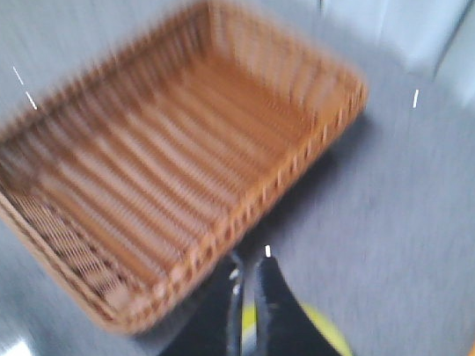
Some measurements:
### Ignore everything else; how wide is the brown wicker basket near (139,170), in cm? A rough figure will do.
33 centimeters

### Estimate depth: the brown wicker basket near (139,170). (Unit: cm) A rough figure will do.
45 centimeters

